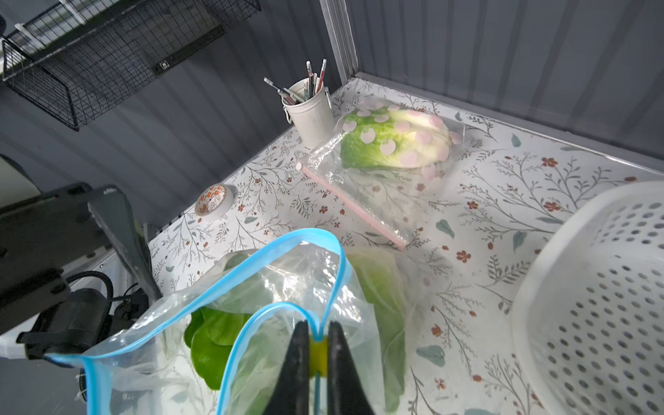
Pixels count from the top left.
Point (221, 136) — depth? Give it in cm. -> 62.1 cm.
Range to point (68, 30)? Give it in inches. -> 14.9 in.
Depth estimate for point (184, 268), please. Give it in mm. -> 486 mm.
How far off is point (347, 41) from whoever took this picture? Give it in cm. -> 65.4 cm.
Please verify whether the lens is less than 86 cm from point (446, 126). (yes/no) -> Yes.
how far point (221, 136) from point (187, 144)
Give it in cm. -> 8.3 cm.
